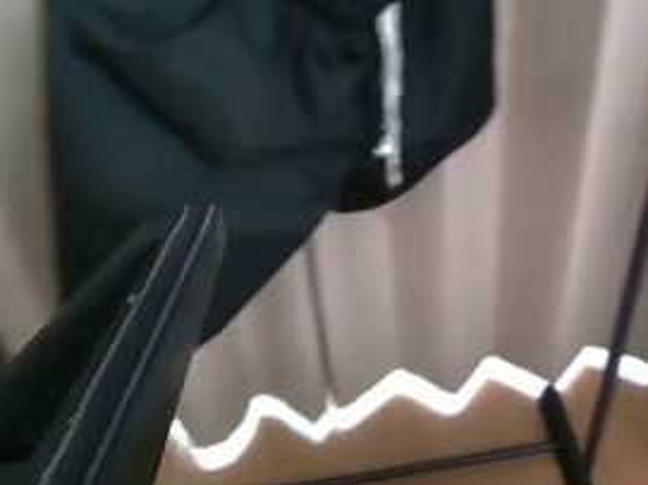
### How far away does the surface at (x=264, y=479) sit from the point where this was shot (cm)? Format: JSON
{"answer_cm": 137.8}

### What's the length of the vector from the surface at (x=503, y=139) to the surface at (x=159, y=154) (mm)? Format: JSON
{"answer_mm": 658}

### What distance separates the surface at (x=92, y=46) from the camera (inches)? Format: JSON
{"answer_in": 20.7}

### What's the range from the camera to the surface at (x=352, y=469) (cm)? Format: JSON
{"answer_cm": 136.6}

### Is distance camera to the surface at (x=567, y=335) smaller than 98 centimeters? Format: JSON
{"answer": false}

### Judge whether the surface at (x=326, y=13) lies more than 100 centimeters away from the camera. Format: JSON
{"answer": false}

